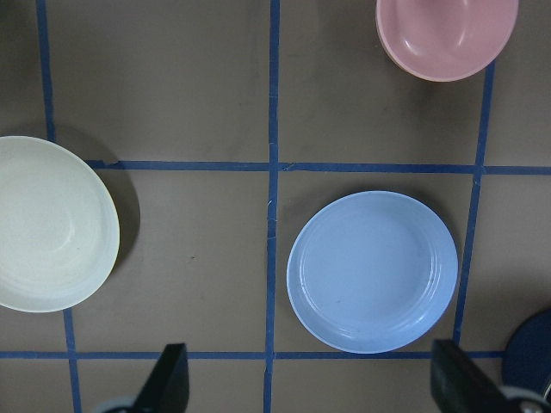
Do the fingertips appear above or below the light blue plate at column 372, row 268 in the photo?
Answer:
below
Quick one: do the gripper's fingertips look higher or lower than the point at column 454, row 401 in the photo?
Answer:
higher
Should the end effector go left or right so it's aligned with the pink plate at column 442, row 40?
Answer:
right
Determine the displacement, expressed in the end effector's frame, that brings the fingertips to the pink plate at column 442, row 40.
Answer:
16 cm right, 20 cm up and 29 cm forward
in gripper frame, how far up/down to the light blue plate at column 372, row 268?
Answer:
5 cm down
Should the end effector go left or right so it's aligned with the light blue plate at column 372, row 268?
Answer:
right
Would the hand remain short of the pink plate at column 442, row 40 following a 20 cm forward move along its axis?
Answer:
yes
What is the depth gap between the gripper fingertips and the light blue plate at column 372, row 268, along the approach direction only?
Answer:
32 cm
